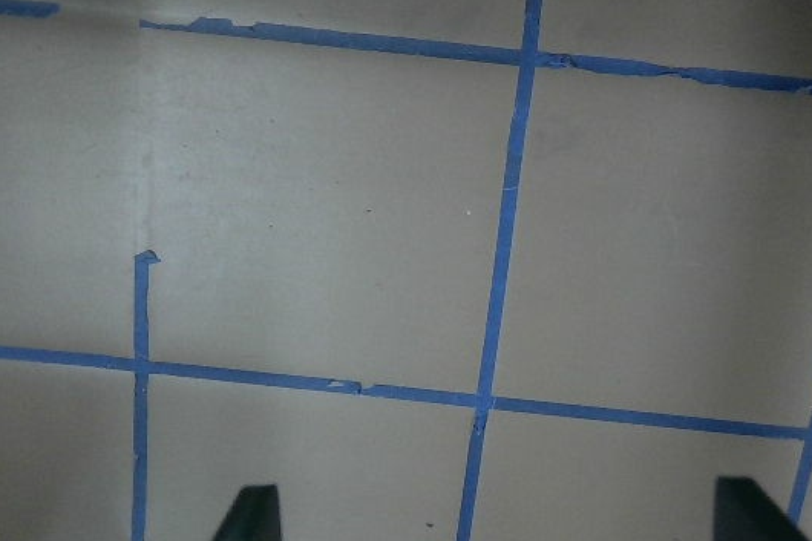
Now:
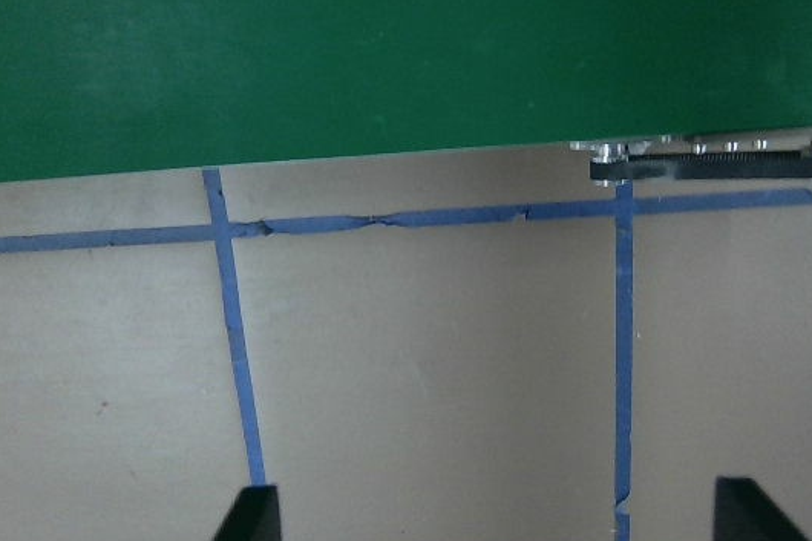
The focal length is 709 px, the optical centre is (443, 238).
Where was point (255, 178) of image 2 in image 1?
[574, 12]
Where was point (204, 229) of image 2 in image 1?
[513, 53]
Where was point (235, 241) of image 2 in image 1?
[538, 69]
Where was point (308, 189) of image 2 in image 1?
[620, 31]
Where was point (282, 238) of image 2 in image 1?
[584, 74]
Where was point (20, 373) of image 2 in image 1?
[296, 167]
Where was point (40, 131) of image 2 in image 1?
out of view
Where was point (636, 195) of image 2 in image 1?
out of view
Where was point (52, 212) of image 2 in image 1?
[375, 13]
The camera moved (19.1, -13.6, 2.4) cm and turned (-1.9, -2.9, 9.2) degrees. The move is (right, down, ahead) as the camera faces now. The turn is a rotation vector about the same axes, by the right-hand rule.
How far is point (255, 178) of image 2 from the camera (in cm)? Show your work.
Match in image 1: (574, 12)
Lens distortion: small
Corrected for the turn = (574, 12) rotated by (1.9, 2.9, -9.2) degrees = (572, -38)
Disparity in x = 572 - 255 = 317 px
Pixels from centre = 572 - 443 = 129 px
Depth = (focal length * move right - pixels from centre * move ahead) / disparity = (709 * 19.1 - 129 * 2.4) / 317 = (13541.9 - 309.6) / 317 = 13232.3 / 317 = 41.7 cm
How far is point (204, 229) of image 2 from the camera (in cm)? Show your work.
Match in image 1: (513, 53)
Lens distortion: small
Corrected for the turn = (513, 53) rotated by (1.9, 2.9, -9.2) degrees = (517, 15)
Disparity in x = 517 - 204 = 313 px
Pixels from centre = 517 - 443 = 74 px
Depth = (focal length * move right - pixels from centre * move ahead) / disparity = (709 * 19.1 - 74 * 2.4) / 313 = (13541.9 - 177.6) / 313 = 13364.3 / 313 = 42.7 cm
